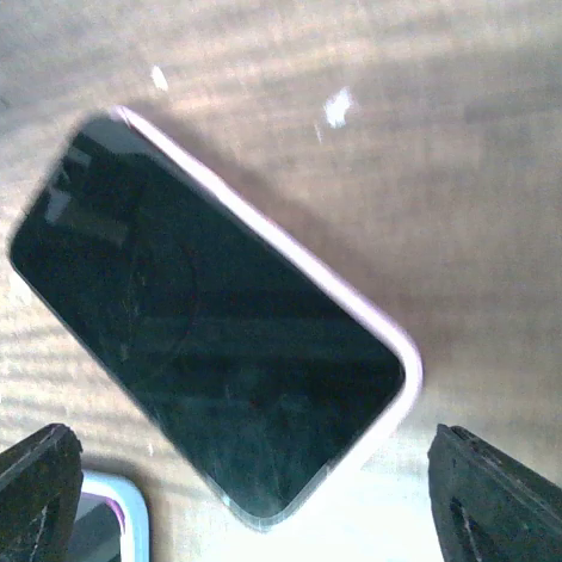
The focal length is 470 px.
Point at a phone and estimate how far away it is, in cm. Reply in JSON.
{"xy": [269, 370], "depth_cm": 14.1}
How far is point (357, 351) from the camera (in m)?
0.13
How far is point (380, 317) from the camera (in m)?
0.13
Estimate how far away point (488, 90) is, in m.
0.13
